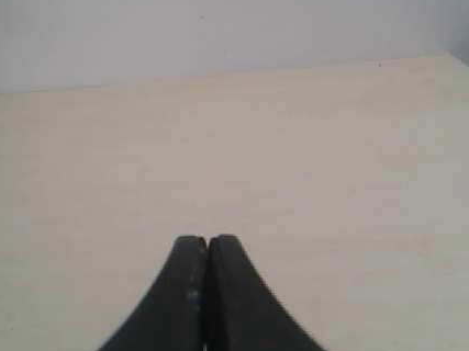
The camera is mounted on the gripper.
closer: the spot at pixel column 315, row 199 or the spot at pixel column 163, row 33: The spot at pixel column 315, row 199
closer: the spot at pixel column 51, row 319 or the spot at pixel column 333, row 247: The spot at pixel column 51, row 319
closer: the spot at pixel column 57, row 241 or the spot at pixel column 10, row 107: The spot at pixel column 57, row 241
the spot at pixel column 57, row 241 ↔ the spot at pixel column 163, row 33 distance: 33.9 cm
